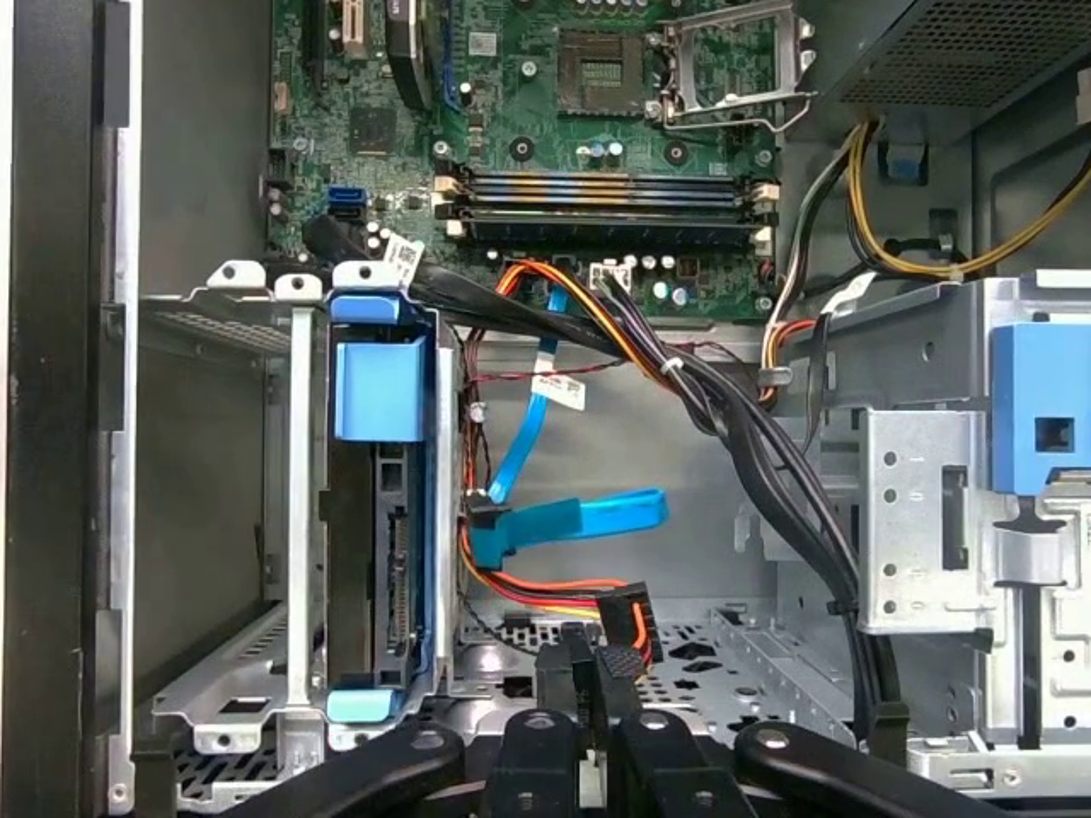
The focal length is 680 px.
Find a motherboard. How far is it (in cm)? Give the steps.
Position in the image: (490, 132)
Opposite edges: (270, 162), (776, 162)
Apparent size = 776 - 270 = 506 px
True size ≈ 24.1 cm
Distance = focal length * true size / apparent size = 680 * 24.1 / 506 = 32.4 cm
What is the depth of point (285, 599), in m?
0.33
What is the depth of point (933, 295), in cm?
19.7
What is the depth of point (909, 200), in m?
0.34
